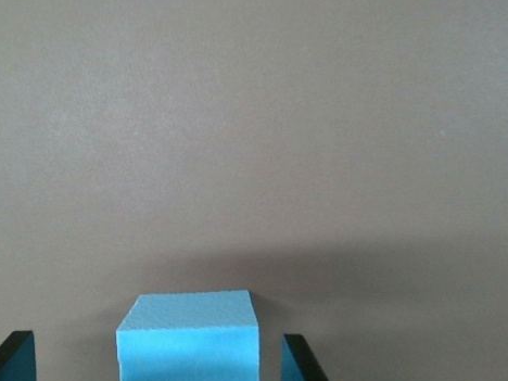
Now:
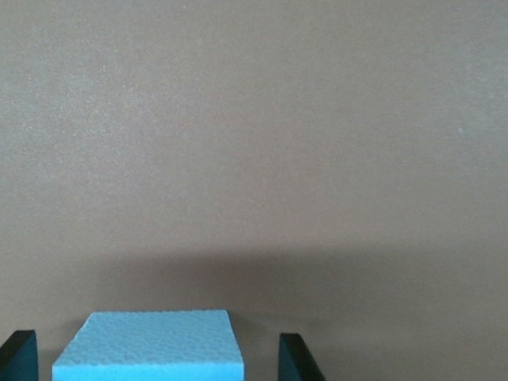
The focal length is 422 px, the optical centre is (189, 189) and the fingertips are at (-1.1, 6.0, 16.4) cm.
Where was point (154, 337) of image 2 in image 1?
[190, 311]
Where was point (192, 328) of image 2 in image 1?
[220, 303]
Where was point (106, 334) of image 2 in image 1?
[153, 310]
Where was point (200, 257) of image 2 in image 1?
[225, 249]
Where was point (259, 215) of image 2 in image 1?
[272, 211]
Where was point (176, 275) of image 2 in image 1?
[206, 264]
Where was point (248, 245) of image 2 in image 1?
[264, 238]
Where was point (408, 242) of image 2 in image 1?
[401, 231]
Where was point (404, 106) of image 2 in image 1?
[393, 112]
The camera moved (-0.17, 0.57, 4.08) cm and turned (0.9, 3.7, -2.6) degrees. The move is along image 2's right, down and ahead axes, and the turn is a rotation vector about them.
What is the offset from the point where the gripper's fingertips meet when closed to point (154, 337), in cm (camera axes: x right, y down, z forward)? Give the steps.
In image 1: (190, 311)
Lens distortion: small
With the camera's turn undone = (190, 311) rotated by (-0.9, -3.7, 2.6) degrees = (157, 318)
Parallax in y = 318 - 337 = -19 px
Pixels from centre = 318 - 189 = 129 px
Depth = (focal length * move down - pixels from centre * move ahead) / parallax = (422 * 0.57 - 129 * 4.08) / (-19) = (240.54 - 526.32) / (-19) = -285.78 / (-19) = 15.0 cm
Right of the camera = (x - centre x) * depth / focal length = (154 - 189) * 15.0 / 422 = -1.2 cm
Down from the camera = (y - centre y) * depth / focal length = (337 - 189) * 15.0 / 422 = 5.3 cm
From the fingertips = (right, down, depth) - fingertips = (-1.2, 5.3, 15.0) - (-1.1, 6.0, 16.4) = (-0.1, -0.7, -1.4) cm
Would closing now pinch that exact spot? yes
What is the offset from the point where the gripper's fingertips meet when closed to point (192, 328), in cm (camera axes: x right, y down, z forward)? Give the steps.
In image 1: (220, 303)
Lens distortion: small
With the camera's turn undone = (220, 303) rotated by (-0.9, -3.7, 2.6) degrees = (187, 311)
Parallax in y = 311 - 328 = -17 px
Pixels from centre = 311 - 189 = 122 px
Depth = (focal length * move down - pixels from centre * move ahead) / parallax = (422 * 0.57 - 122 * 4.08) / (-17) = (240.54 - 497.76) / (-17) = -257.22 / (-17) = 15.1 cm
Right of the camera = (x - centre x) * depth / focal length = (192 - 189) * 15.1 / 422 = 0.1 cm
Down from the camera = (y - centre y) * depth / focal length = (328 - 189) * 15.1 / 422 = 5.0 cm
From the fingertips = (right, down, depth) - fingertips = (0.1, 5.0, 15.1) - (-1.1, 6.0, 16.4) = (1.2, -1.0, -1.3) cm
Would closing now pinch that exact spot? maybe
